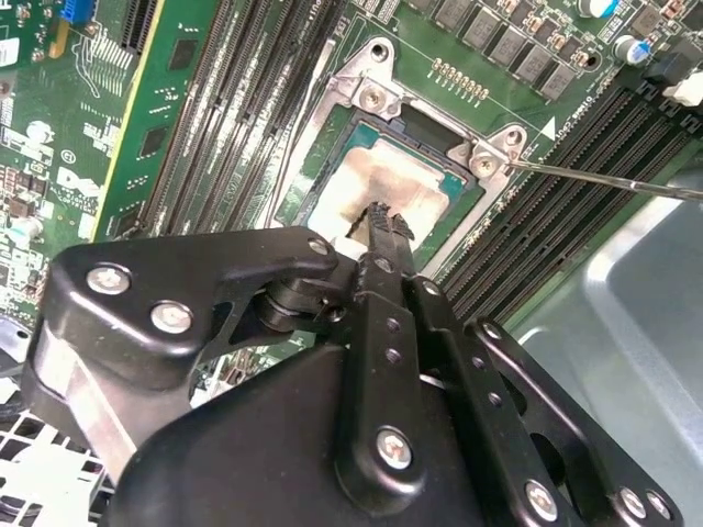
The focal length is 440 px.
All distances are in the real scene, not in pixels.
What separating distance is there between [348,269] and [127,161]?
0.076 meters

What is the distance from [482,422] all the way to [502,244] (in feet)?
0.377

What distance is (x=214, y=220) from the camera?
0.569 ft

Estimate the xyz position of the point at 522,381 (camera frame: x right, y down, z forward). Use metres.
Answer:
(0.042, 0.029, 0.106)

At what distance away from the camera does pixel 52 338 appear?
6.6 cm

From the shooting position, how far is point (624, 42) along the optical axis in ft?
0.441

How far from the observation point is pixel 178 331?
0.067m

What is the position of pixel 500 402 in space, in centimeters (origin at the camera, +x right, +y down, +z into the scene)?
(3.0, 2.8, 8.6)

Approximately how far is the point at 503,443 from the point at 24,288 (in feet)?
0.706

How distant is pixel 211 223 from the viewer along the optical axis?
174 millimetres

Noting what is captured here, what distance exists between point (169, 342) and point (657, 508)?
0.308ft

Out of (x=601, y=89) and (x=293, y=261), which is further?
(x=601, y=89)

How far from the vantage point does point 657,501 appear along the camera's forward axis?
84 millimetres

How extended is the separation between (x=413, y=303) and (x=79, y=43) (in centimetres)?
13.5

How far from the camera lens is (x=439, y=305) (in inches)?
4.76

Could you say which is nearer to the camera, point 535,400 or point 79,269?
point 79,269

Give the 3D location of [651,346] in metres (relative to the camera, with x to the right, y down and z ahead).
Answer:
(0.103, 0.029, 0.147)

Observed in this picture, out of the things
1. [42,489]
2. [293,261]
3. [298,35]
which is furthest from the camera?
[42,489]

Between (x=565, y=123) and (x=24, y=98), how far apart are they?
18.8 cm

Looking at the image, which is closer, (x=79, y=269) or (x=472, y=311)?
(x=79, y=269)

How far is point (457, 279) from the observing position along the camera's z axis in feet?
0.618

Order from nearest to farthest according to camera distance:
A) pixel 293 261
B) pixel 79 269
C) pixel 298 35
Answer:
pixel 79 269 → pixel 293 261 → pixel 298 35

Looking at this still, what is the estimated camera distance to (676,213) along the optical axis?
0.162 meters
